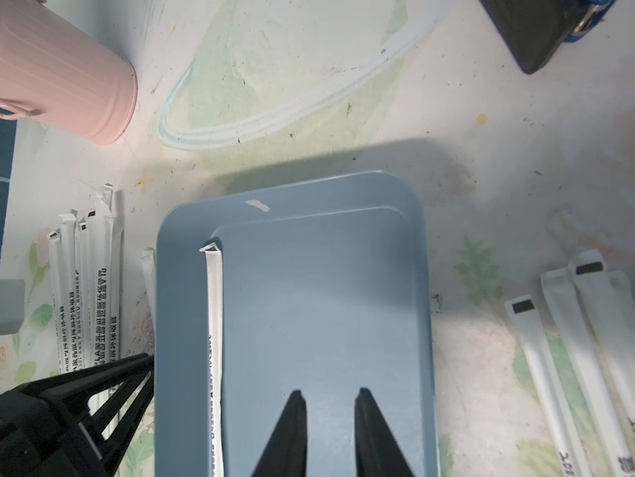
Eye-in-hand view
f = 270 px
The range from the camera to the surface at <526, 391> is fourteen centimetres.
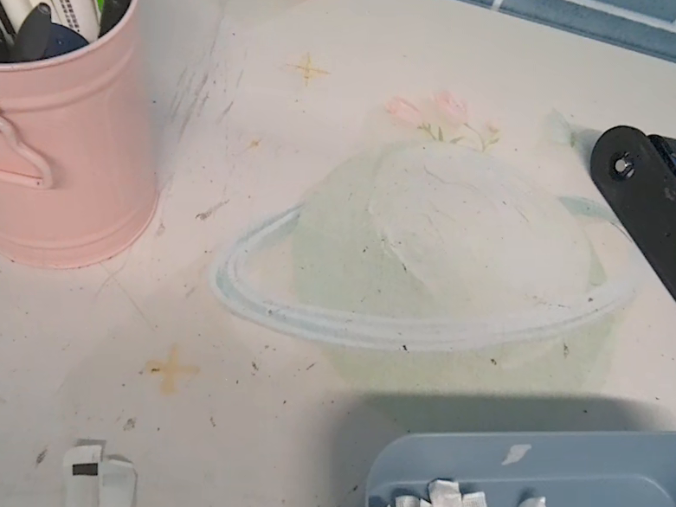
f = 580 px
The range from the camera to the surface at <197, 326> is twenty-nine centimetres.
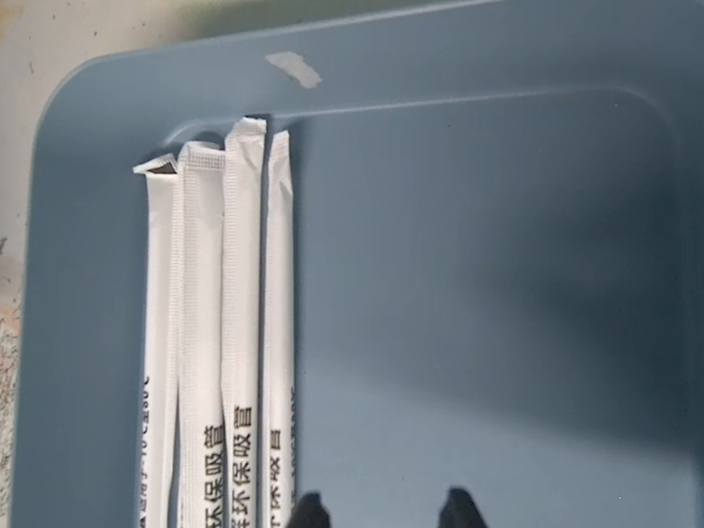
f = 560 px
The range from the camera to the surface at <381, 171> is seventeen centimetres.
